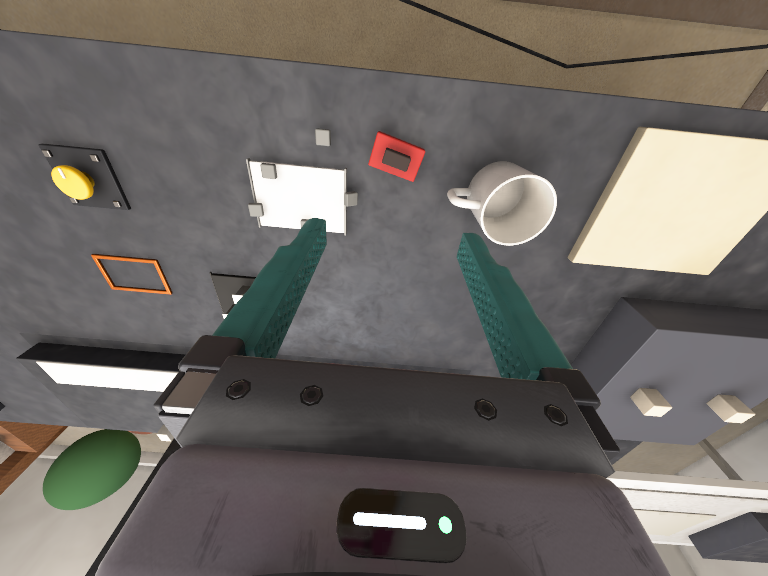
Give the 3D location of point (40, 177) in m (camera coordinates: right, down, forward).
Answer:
(-0.541, -0.174, 0.428)

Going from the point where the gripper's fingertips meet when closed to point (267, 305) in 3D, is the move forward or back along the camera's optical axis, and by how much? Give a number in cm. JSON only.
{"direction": "back", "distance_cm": 7.2}

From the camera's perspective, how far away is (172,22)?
0.852 meters

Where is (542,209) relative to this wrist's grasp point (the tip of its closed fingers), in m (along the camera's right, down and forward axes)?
(0.203, -0.073, 0.193)

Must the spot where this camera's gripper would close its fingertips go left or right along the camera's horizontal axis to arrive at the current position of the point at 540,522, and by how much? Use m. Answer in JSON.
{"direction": "right", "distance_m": 0.019}

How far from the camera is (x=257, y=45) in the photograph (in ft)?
2.875

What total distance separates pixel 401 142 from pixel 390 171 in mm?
40

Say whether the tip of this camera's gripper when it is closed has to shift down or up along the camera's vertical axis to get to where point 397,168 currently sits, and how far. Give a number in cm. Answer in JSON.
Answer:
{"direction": "up", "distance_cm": 13.1}

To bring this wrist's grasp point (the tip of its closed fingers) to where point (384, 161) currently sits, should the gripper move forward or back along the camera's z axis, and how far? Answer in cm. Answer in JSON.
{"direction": "forward", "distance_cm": 19.7}

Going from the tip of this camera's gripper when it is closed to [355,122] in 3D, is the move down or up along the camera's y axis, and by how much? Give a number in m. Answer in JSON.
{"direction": "up", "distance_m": 0.196}

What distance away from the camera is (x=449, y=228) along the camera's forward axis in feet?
1.487

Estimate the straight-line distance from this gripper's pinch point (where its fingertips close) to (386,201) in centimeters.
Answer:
28.6

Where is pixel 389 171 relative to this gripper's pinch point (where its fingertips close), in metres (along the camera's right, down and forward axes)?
(0.002, -0.136, 0.223)

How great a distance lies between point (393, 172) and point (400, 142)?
0.039 metres

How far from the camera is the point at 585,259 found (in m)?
0.458

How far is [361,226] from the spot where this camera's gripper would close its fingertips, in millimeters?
303

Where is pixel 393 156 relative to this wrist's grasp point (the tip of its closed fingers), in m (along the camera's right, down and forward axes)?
(0.007, -0.143, 0.193)

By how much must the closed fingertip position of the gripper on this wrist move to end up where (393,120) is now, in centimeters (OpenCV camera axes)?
(0.7, -19.7, 20.2)

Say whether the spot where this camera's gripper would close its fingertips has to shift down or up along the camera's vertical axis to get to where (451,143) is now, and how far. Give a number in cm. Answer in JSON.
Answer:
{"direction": "up", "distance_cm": 17.3}

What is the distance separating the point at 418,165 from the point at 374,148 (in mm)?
65
